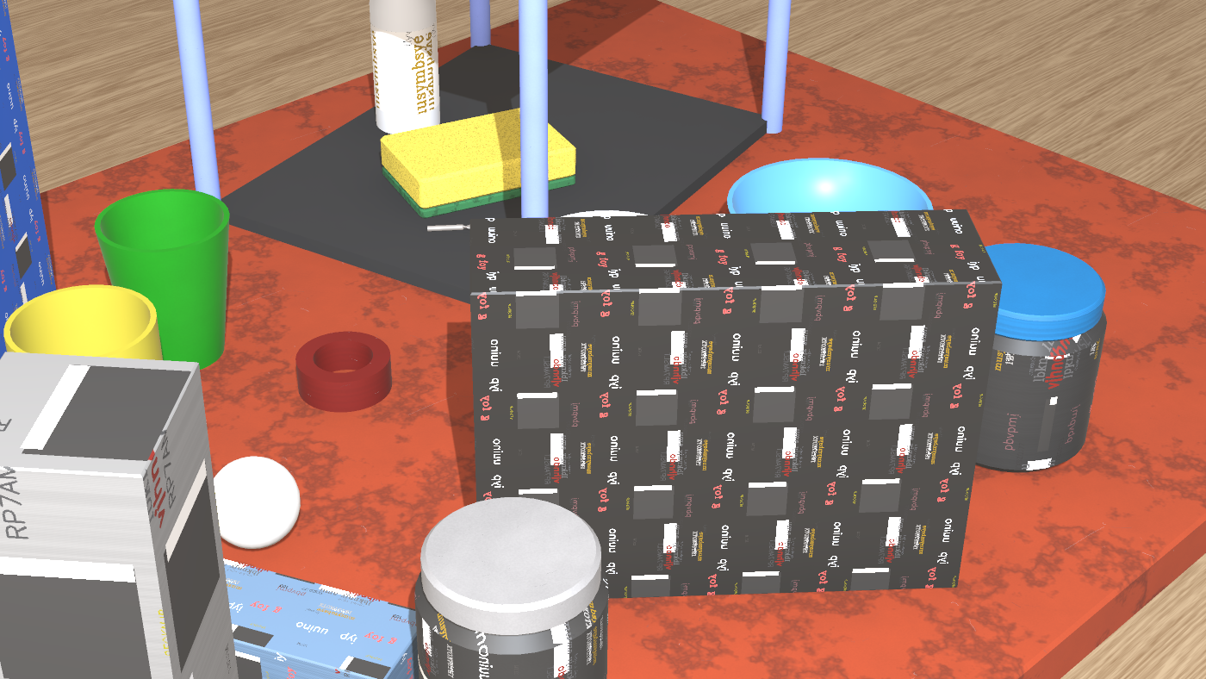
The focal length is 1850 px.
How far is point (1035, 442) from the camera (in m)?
0.924
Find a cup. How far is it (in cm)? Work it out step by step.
Location: (176, 271)
Endpoints: (109, 276), (226, 280)
Size in pixels = √((226 - 109)² + (280 - 276)²) = 117 px
Actual size ≈ 6.1 cm
Depth = focal length · actual size / size in pixels = 1850 · 6.1 / 117 = 96.5 cm
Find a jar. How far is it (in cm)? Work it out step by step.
Location: (512, 594)
Endpoints: (415, 588), (607, 588)
Size in pixels = 607 - 415 = 192 px
Actual size ≈ 7.4 cm
Depth = focal length · actual size / size in pixels = 1850 · 7.4 / 192 = 71.3 cm
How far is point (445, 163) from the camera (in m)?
1.146
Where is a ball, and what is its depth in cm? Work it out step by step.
Location: (256, 501)
Endpoints: (252, 457), (264, 546)
Size in pixels = √((264 - 252)² + (546 - 457)²) = 90 px
Actual size ≈ 4.2 cm
Depth = focal length · actual size / size in pixels = 1850 · 4.2 / 90 = 86.3 cm
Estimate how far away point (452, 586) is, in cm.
69.1
